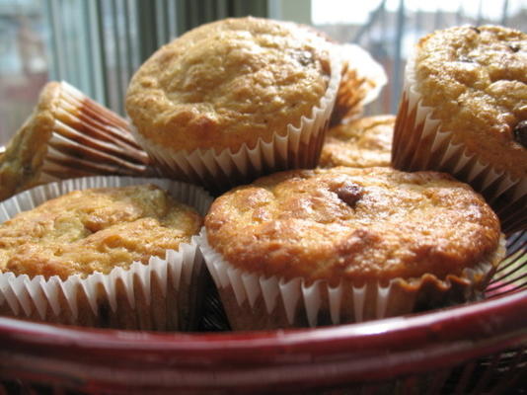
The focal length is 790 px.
What distance separates the pleated paper liner at column 335, row 299 from the camera? In mm, please. Tell me briefly.

Approximately 175 mm.

Not the pixel distance, the real one: how far is the pleated paper liner at column 335, row 299 from the muffin at column 348, row 247? In mm, please. Tell me briefly.

Best guess: 13 mm.

How far is it from point column 245, row 271 over to point column 272, row 256? In mm, please. Tell me briefly.

roughly 8 mm

How far is the muffin at column 348, row 247 from me, looking through this camera? In mm, please. Tell me briefly.

179 mm, roughly.

Estimate how far point column 487, row 263 lies from point column 340, row 290 in the physical scene. In mm, please. Tell me briefly.

~36 mm

